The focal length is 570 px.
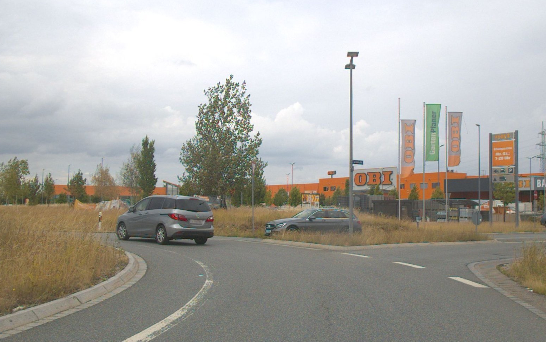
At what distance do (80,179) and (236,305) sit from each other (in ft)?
214

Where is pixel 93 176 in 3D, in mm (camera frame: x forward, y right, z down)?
(76972, -24193, 765)

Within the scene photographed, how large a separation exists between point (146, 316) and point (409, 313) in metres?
3.50

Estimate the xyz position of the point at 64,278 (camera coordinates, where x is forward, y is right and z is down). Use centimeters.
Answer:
(875, -321, 158)

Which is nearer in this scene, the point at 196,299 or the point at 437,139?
the point at 196,299

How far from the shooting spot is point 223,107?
44.7 meters

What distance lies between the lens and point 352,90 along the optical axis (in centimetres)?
2282

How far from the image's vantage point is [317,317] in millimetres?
7311

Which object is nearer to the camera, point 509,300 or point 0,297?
point 0,297

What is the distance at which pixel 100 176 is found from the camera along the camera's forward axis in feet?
251

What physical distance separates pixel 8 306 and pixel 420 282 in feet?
23.6

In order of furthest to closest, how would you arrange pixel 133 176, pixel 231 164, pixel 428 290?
1. pixel 133 176
2. pixel 231 164
3. pixel 428 290

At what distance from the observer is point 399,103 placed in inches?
1739

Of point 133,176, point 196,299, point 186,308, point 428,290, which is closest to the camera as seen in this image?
point 186,308

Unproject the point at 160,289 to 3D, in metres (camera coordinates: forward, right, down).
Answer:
(9.46, -1.88, 1.87)

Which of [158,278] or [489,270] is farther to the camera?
[489,270]

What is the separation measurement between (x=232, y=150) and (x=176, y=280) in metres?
37.6

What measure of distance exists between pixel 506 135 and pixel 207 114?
77.0 ft

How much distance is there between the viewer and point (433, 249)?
2072cm

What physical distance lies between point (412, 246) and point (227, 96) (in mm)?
25153

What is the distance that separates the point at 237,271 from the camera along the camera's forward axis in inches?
467

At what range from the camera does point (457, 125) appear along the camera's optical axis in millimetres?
47587

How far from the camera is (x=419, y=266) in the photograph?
1343 cm
